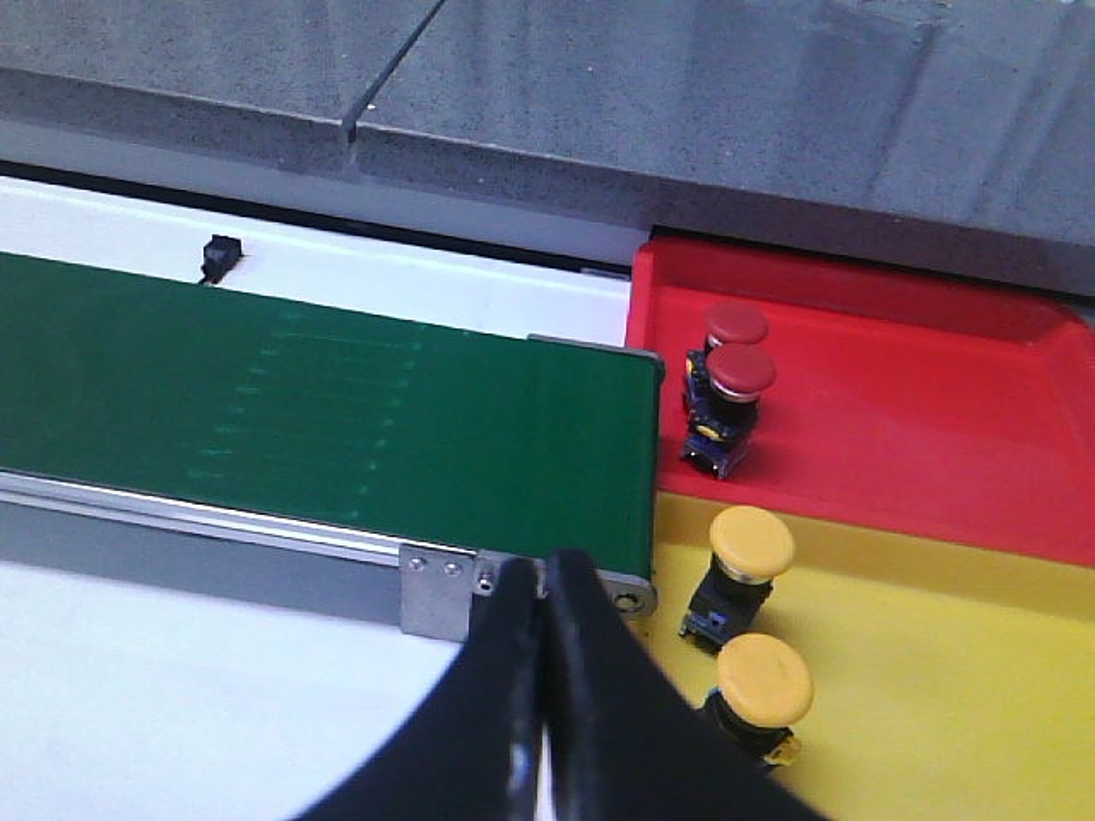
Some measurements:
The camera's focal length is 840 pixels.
After a quarter turn to the right, which edge would the red tray @ 929,406 be closer to, the top or bottom? bottom
To grab the yellow tray @ 948,654, should the gripper move toward the right or left side of the image? right
In a selfie-style mirrored version of this photo, is the red button @ 739,368 on the left side? yes
